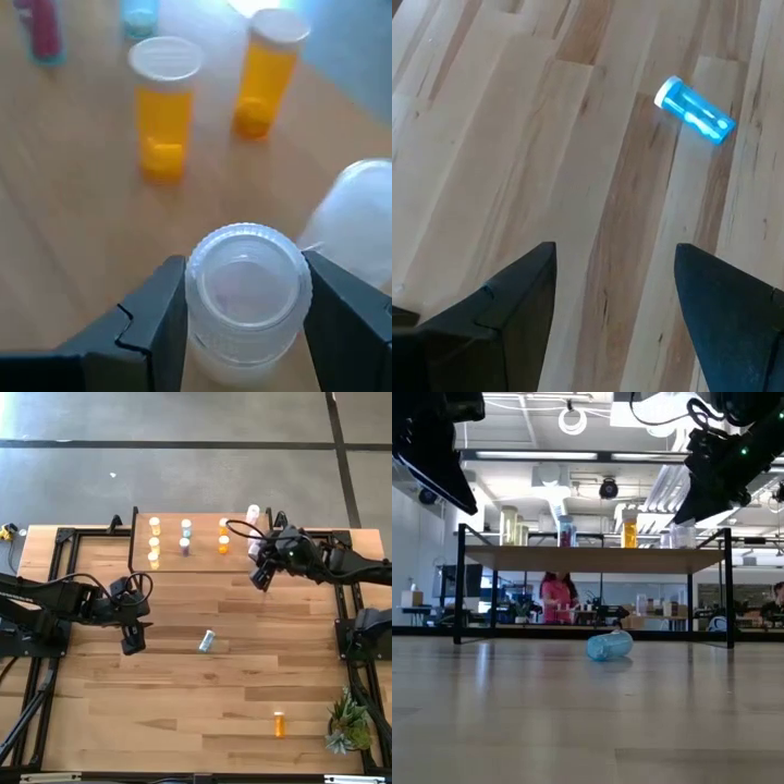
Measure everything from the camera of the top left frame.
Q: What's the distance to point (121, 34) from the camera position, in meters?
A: approx. 0.250 meters
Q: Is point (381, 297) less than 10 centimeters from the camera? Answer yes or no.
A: yes
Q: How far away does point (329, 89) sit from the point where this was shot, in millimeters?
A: approx. 237 millimeters
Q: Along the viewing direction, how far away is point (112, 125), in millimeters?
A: approx. 202 millimeters
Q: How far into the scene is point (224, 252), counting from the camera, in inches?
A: approx. 3.7 inches
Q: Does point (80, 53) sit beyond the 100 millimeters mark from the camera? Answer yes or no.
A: yes
